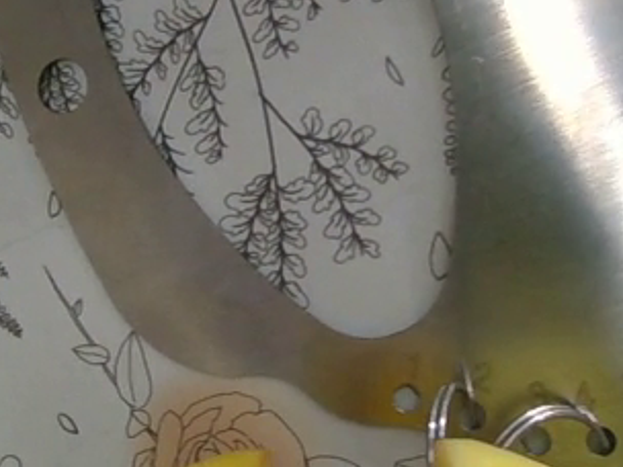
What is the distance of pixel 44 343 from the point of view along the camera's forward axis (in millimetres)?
135

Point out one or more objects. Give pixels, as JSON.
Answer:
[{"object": "split ring", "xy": [453, 408]}]

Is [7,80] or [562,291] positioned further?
[7,80]

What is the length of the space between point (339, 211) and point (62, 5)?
2.34 inches

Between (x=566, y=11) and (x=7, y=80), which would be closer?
(x=566, y=11)

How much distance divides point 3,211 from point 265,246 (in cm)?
4.7

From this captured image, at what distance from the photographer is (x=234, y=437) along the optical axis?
0.420 feet

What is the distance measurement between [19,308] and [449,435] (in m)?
0.074

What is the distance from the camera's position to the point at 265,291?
12.7cm

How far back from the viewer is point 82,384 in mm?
134

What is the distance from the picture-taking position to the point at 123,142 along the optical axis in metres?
0.132

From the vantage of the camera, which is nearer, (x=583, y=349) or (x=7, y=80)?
(x=583, y=349)

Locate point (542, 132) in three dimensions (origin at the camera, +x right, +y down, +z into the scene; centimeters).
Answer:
(3.4, -1.5, 11.8)

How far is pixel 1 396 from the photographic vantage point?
137 mm

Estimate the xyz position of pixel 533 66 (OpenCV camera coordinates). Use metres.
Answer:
(0.033, -0.025, 0.118)

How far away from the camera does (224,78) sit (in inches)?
5.06

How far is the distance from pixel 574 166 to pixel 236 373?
61mm

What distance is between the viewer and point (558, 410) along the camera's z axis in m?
0.115
